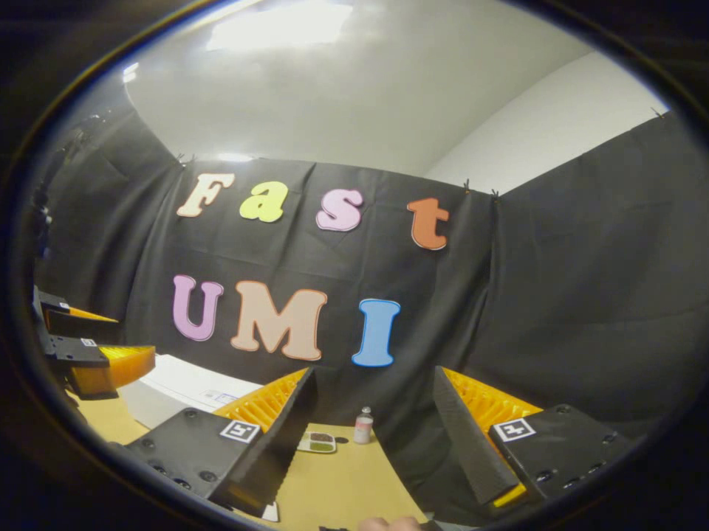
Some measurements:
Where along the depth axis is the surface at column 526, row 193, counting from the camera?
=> 94.7 centimetres
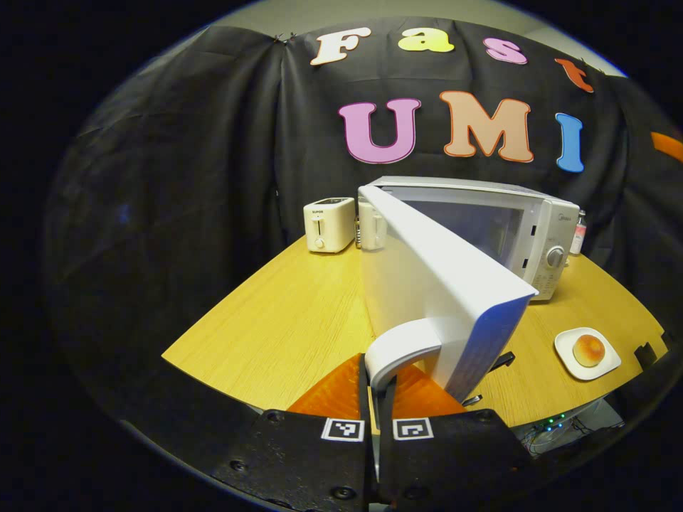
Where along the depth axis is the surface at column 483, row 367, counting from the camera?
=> 8.4 centimetres
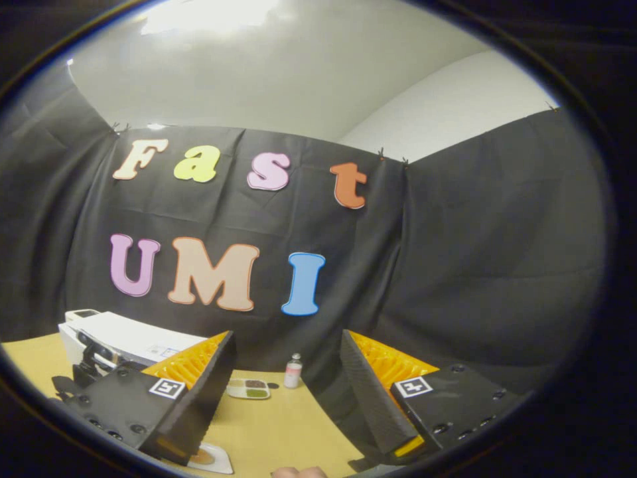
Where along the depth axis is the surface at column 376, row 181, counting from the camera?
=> 123.6 centimetres
